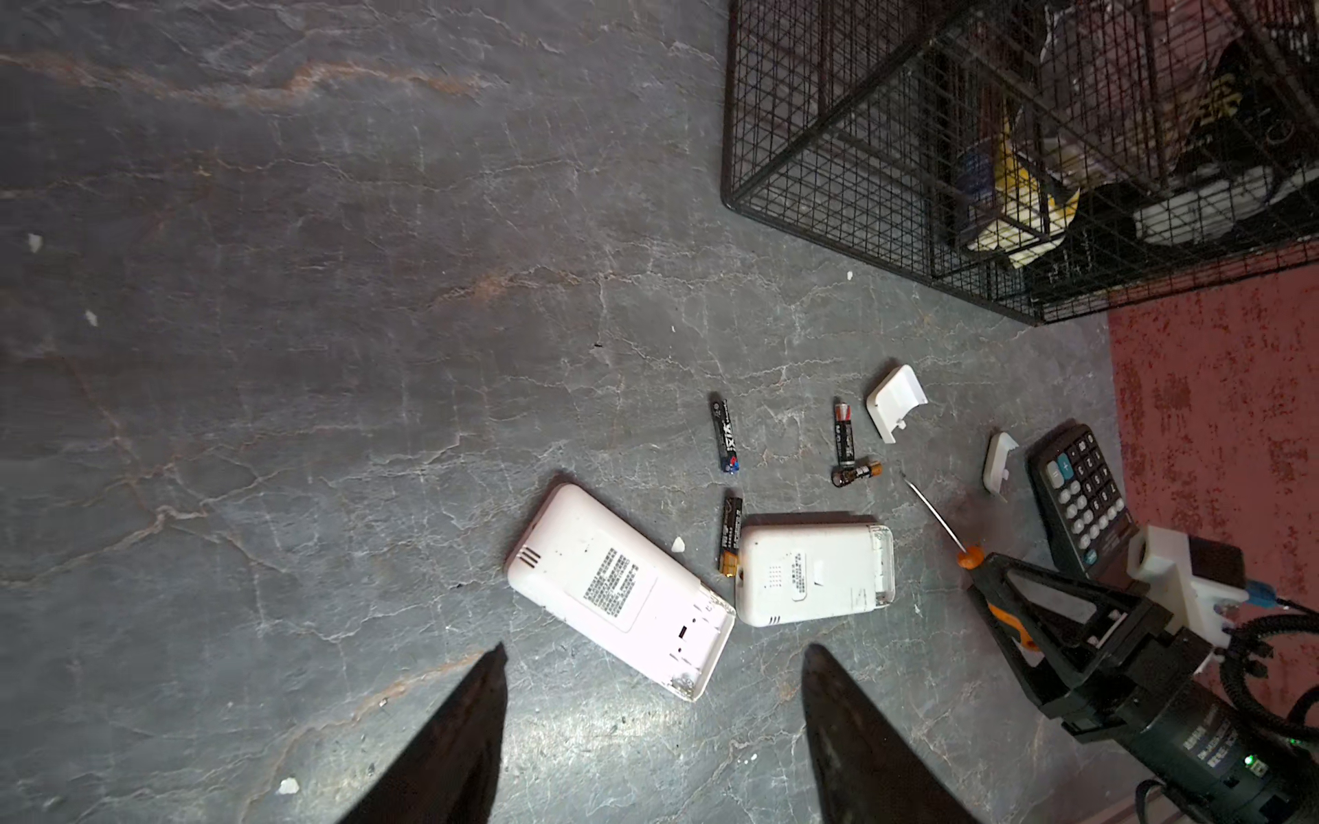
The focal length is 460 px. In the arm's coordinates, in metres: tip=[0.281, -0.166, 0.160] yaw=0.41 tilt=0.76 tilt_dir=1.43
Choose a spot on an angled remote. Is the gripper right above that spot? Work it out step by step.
Angled remote: at (613, 584)
Spot straight below the gripper: (516, 571)
Error right in the image ~ 0.047 m
Error up in the image ~ -0.009 m
Image right, in the arm's axes = (cos(yaw), sin(yaw)) = (cos(0.41), sin(0.41)) = (0.917, 0.399)
Image up, in the arm's axes = (-sin(yaw), cos(yaw)) = (-0.399, 0.917)
Move = error right * image right + error up * image up = 0.047 * (0.917, 0.399) + (-0.009) * (-0.399, 0.917) = (0.047, 0.011) m
New position = tip + move = (0.281, -0.166) + (0.047, 0.011) = (0.328, -0.155) m
Length of the move = sqrt(0.047**2 + 0.011**2) = 0.048 m
Lined up (within 0.02 m)? 0.048 >= 0.02, so no
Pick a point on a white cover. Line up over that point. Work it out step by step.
White cover: at (895, 399)
Spot straight below the gripper: (516, 571)
Error right in the image ~ 0.285 m
Error up in the image ~ 0.100 m
Image right, in the arm's axes = (cos(yaw), sin(yaw)) = (cos(0.41), sin(0.41)) = (0.917, 0.399)
Image up, in the arm's axes = (-sin(yaw), cos(yaw)) = (-0.399, 0.917)
Move = error right * image right + error up * image up = 0.285 * (0.917, 0.399) + 0.100 * (-0.399, 0.917) = (0.221, 0.205) m
New position = tip + move = (0.281, -0.166) + (0.221, 0.205) = (0.502, 0.039) m
Length of the move = sqrt(0.221**2 + 0.205**2) = 0.301 m
Lined up already (within 0.02 m)? 0.301 >= 0.02, so no
